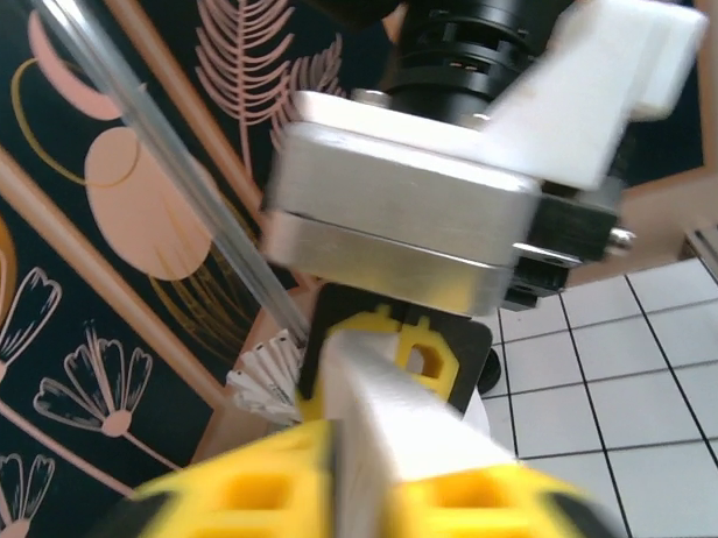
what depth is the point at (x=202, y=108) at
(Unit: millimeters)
Depth: 735 millimeters.
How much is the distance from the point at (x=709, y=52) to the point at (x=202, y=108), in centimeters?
Estimated: 71.0 centimeters.
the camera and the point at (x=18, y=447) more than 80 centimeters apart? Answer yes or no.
no
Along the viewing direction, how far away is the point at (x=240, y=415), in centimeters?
The point at (x=240, y=415) sits about 78.7 centimeters away.
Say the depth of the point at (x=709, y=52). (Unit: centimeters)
Maybe 58.8 centimeters.
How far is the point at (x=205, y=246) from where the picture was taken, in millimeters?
Approximately 821 millimeters.
